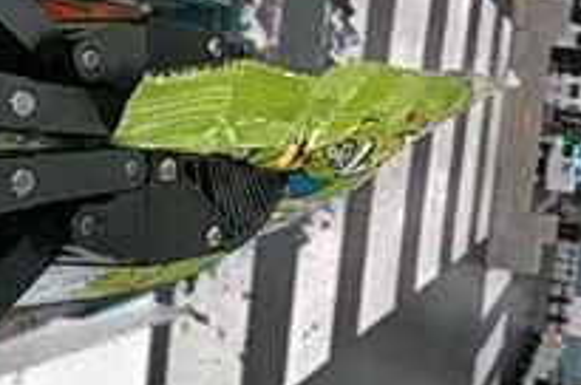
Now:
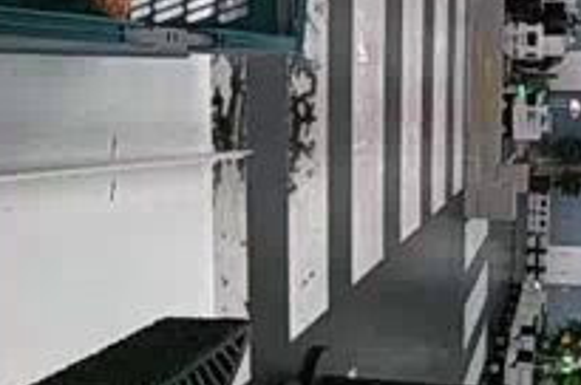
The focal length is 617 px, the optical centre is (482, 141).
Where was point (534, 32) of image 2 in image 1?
[578, 84]
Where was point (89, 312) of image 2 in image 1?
out of view
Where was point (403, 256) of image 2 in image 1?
[417, 305]
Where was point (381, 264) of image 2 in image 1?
[391, 314]
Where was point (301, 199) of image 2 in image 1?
[312, 252]
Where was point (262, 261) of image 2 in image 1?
[263, 313]
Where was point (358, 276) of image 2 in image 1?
[365, 326]
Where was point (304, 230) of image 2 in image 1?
[312, 281]
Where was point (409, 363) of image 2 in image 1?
out of view
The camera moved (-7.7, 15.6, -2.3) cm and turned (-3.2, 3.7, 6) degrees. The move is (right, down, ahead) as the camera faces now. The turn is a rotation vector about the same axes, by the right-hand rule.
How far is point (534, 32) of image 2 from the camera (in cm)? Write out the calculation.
Same point in image 1: (578, 84)
Lens distortion: small
Without the rotation = (578, 84) rotated by (3.2, -3.7, -6) degrees = (530, 42)
Shift in y = 42 - 32 = 10 px
Pixels from centre = 42 - 141 = -99 px
Depth = (focal length × move down - pixels from centre × move ahead) / shift = (617 × 15.6 - (-99) × (-2.3)) / 10 = (9625.2 - 227.7) / 10 = 9397.5 / 10 = 939.8 cm
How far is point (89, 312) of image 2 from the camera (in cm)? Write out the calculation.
Same point in image 1: out of view, so can't triangulate
Depth ≈ 47.5 cm
